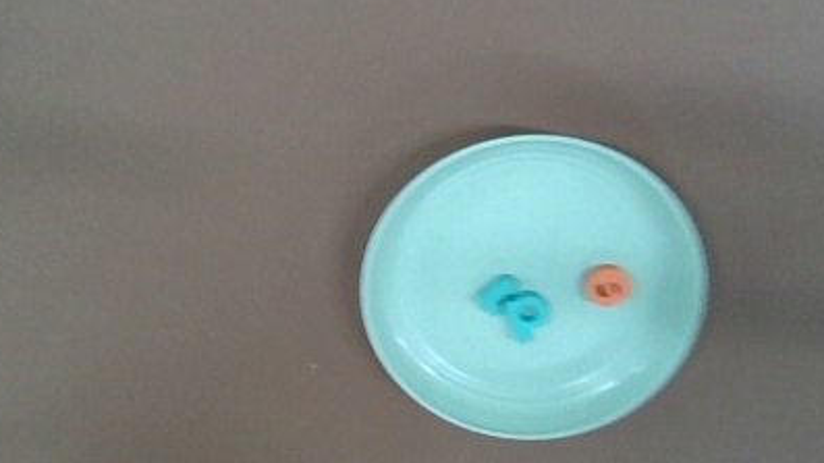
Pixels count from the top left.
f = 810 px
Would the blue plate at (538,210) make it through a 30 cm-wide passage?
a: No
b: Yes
b
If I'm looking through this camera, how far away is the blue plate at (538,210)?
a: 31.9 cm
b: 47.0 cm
b
